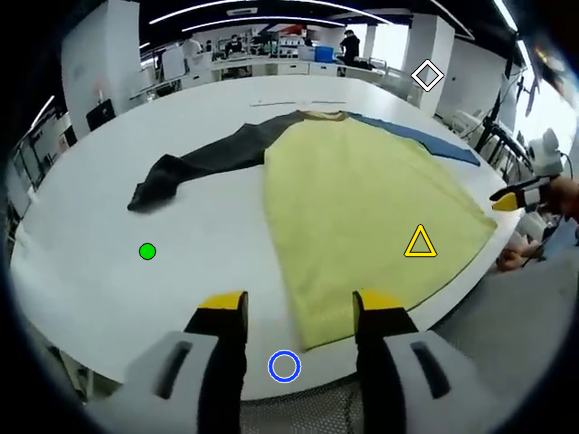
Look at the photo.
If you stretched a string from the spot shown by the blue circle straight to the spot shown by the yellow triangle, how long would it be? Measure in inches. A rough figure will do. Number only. 8
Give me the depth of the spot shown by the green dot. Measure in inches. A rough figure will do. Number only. 7
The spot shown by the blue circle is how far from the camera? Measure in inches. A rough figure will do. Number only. 5
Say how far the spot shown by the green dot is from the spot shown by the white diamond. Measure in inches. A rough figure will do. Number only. 192
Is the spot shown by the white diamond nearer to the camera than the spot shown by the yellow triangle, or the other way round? spot shown by the yellow triangle
